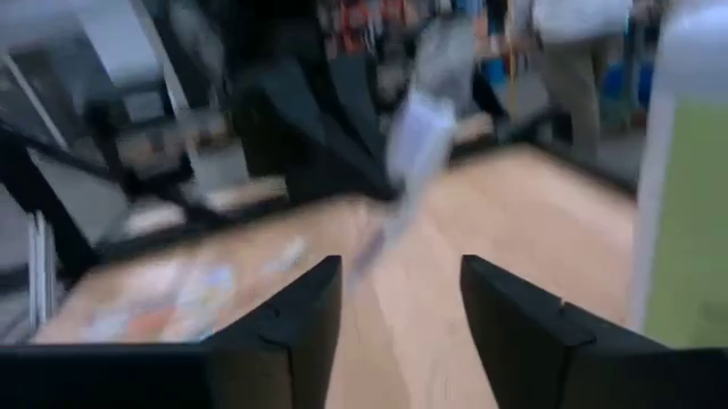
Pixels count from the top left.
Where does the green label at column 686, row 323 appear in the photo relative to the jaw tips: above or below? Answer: Below.
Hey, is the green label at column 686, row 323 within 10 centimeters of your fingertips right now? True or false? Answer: False.
